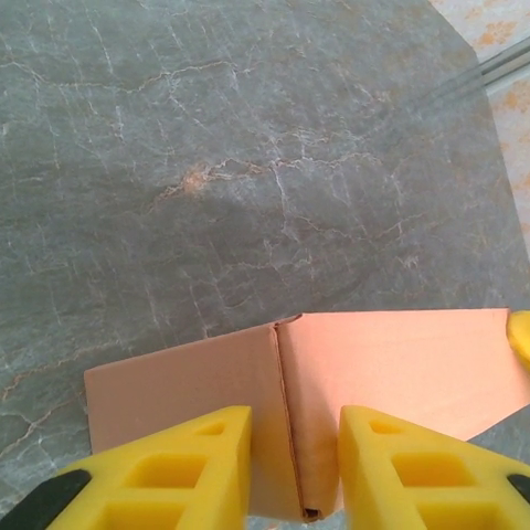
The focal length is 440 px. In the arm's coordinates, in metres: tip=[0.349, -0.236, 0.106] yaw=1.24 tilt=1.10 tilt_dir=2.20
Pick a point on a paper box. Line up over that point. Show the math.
Paper box: pixel (442, 370)
Going straight down, the gripper lands at: (296, 426)
Offset right in the picture ~ 0.060 m
Offset up in the picture ~ 0.016 m
Picture right, in the arm's axes = (cos(yaw), sin(yaw)) = (cos(1.24), sin(1.24)) = (0.325, 0.946)
Picture up, in the arm's axes = (-sin(yaw), cos(yaw)) = (-0.946, 0.325)
Move = offset right * picture right + offset up * picture up = 0.060 * (0.325, 0.946) + 0.016 * (-0.946, 0.325) = (0.004, 0.062) m
New position = tip + move = (0.349, -0.236) + (0.004, 0.062) = (0.353, -0.174) m
Distance to move = sqrt(0.004**2 + 0.062**2) = 0.062 m
Lined up already (within 0.02 m)? 0.062 >= 0.02, so no
